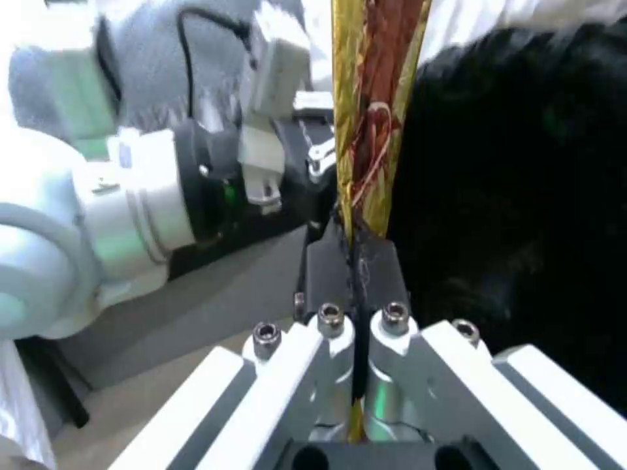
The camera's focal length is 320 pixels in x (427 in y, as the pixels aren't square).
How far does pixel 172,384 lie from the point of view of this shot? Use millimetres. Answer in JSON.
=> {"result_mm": 688}
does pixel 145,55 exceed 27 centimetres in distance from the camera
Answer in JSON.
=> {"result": true}
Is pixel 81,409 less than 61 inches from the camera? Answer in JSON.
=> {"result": true}
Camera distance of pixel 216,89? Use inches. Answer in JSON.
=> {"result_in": 18.4}
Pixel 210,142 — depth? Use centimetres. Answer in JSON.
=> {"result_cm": 20.0}
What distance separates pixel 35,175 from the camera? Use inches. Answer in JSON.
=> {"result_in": 7.0}
